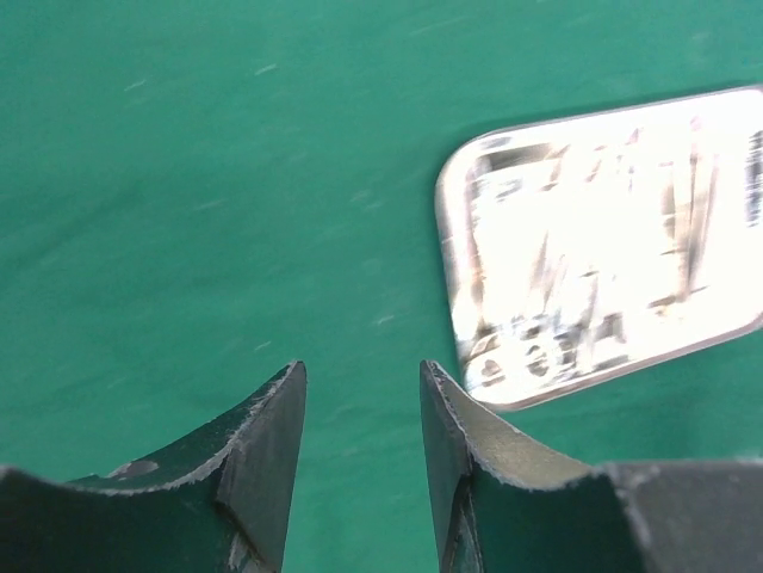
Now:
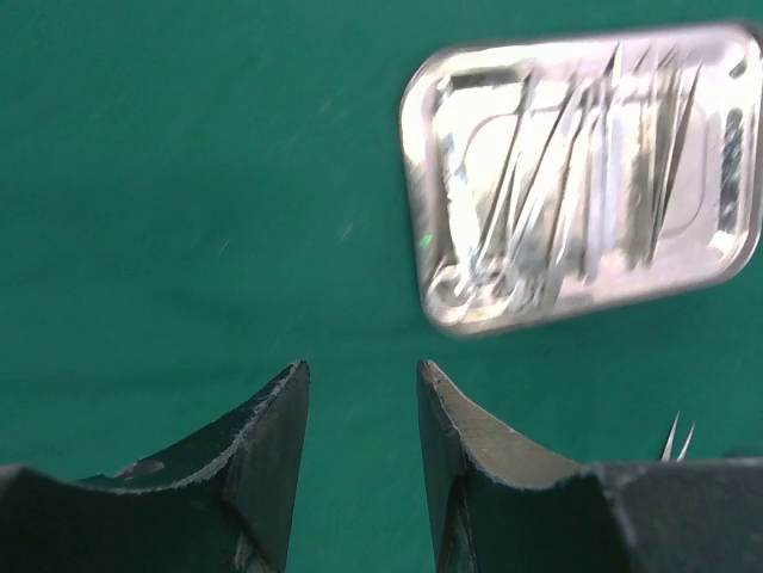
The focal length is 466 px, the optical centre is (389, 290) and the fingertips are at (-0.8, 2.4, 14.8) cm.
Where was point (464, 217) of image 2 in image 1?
[499, 292]
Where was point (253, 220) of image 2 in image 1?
[291, 314]
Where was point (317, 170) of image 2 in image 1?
[354, 259]
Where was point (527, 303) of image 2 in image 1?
[565, 369]
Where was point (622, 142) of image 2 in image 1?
[652, 206]
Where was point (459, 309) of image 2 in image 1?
[497, 381]
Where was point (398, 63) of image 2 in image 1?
[434, 151]
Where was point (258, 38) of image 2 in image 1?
[291, 131]
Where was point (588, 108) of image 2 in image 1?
[616, 176]
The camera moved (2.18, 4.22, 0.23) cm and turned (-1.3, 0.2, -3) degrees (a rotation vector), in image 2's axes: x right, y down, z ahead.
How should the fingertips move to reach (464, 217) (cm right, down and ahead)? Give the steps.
Match in image 1: (499, 292)
Lens distortion: small
With the camera's turn undone = (499, 292) rotated by (1.3, -0.2, 3) degrees = (497, 287)
Disparity in y = 287 - 217 = 70 px
Pixels from centre = 287 - 290 = -3 px
Depth = (focal length * move down - pixels from centre * move ahead) / disparity = (466 * 4.22 - (-3) * 0.23) / 70 = (1966.52 - (-0.69)) / 70 = 1967.21 / 70 = 28.1 cm
Right of the camera = (x - centre x) * depth / focal length = (464 - 389) * 28.1 / 466 = 4.5 cm
Down from the camera = (y - centre y) * depth / focal length = (217 - 290) * 28.1 / 466 = -4.4 cm
From the fingertips = (right, down, depth) - fingertips = (4.5, -4.4, 28.1) - (-0.8, 2.4, 14.8) = (5.3, -6.8, 13.3) cm
Is that point where the fingertips would close? no
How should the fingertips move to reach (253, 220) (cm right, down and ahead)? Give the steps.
Match in image 1: (291, 314)
Lens distortion: small
With the camera's turn undone = (291, 314) rotated by (1.3, -0.2, 3) degrees = (289, 298)
Disparity in y = 298 - 220 = 78 px
Pixels from centre = 298 - 290 = 8 px
Depth = (focal length * move down - pixels from centre * move ahead) / disparity = (466 * 4.22 - 8 * 0.23) / 78 = (1966.52 - 1.84) / 78 = 1964.68 / 78 = 25.2 cm
Right of the camera = (x - centre x) * depth / focal length = (253 - 389) * 25.2 / 466 = -7.4 cm
Down from the camera = (y - centre y) * depth / focal length = (220 - 290) * 25.2 / 466 = -3.8 cm
From the fingertips = (right, down, depth) - fingertips = (-7.4, -3.8, 25.2) - (-0.8, 2.4, 14.8) = (-6.6, -6.2, 10.4) cm
Is that point where the fingertips would close? no
